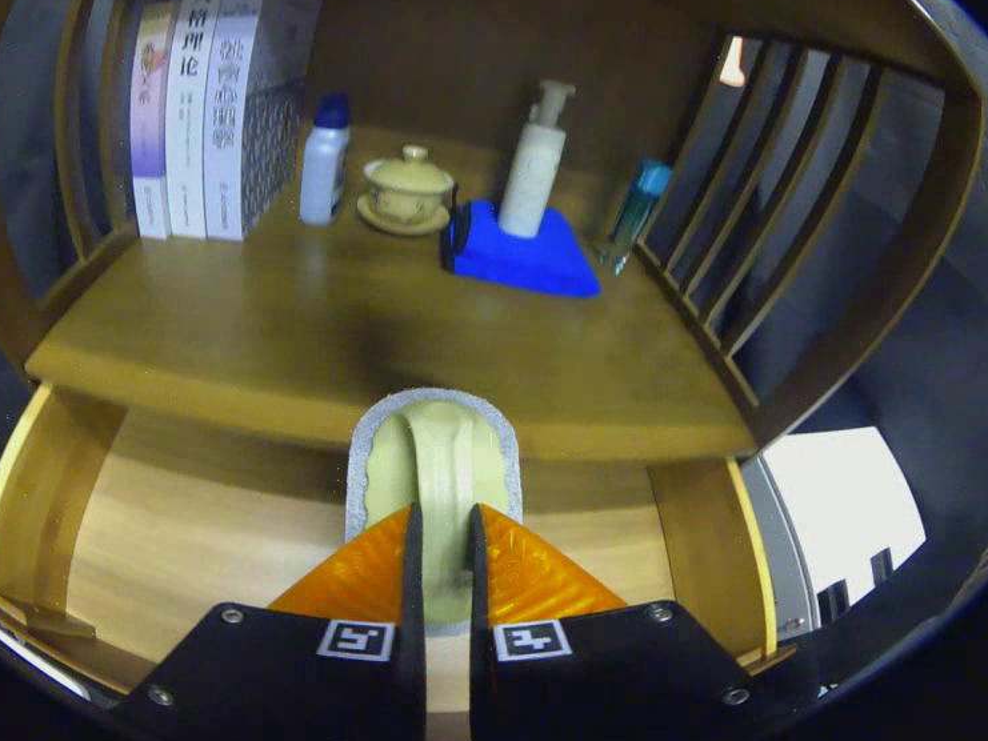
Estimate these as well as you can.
Is the lidded cup located at (410, 187) more than 1.7 inches in width?
[A] No
[B] Yes
=> B
the depth at the drawer located at (182, 524)?
[A] 6 inches
[B] 9 inches
=> B
Please give distance of the blue cloth located at (528, 256) from the pump bottle located at (535, 163).
[A] 4 inches
[B] 8 inches
=> A
distance camera the pump bottle located at (535, 163)
[A] 9 inches
[B] 14 inches
=> B
Tell me how far it is between the drawer located at (182, 524) and the lidded cup located at (410, 187).
[A] 14 inches
[B] 9 inches
=> A
